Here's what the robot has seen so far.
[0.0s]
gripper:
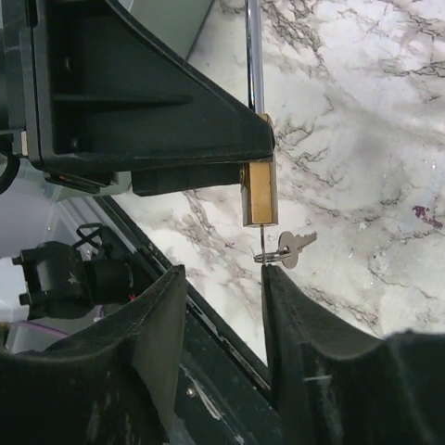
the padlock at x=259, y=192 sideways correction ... right 0.5 inches
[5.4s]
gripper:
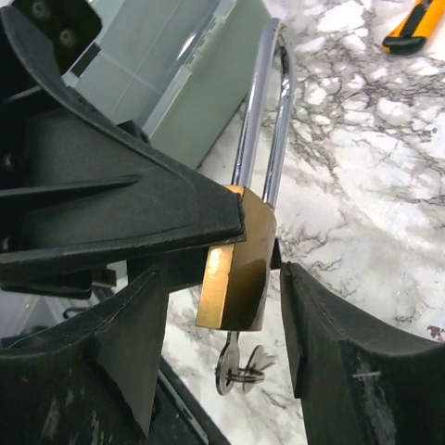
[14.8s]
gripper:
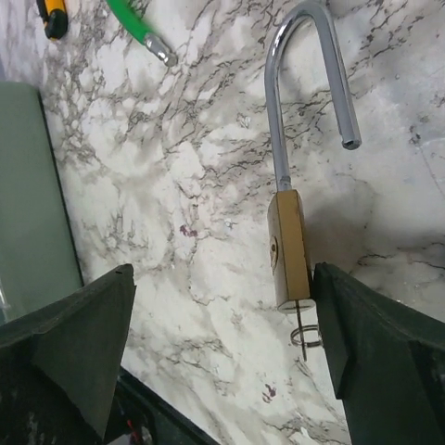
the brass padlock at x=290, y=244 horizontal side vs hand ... right
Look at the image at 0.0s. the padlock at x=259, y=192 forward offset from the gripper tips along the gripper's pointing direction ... 0.9 inches
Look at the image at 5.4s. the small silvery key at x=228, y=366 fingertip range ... 1.4 inches
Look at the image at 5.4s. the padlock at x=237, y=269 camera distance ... 4.4 inches
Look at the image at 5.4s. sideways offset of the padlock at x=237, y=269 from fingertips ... right 0.2 inches
